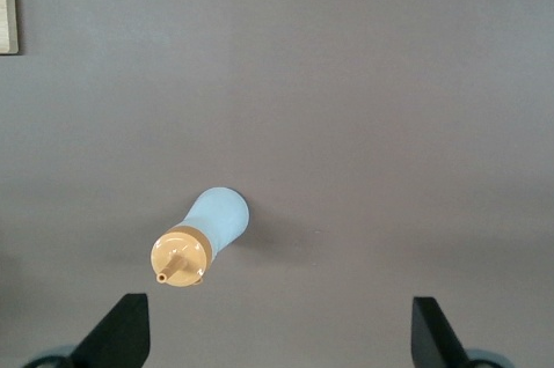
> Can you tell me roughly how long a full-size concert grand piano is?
A concert grand piano is roughly 2.7 metres long.
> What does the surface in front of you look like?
It is a plain, smooth grey surface.
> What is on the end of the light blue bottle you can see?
A tan cap with a spout
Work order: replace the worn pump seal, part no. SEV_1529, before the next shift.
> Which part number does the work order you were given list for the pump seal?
Part no. SEV_1529
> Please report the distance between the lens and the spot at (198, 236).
415 millimeters
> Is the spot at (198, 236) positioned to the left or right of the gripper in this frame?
left
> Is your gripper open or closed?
Open
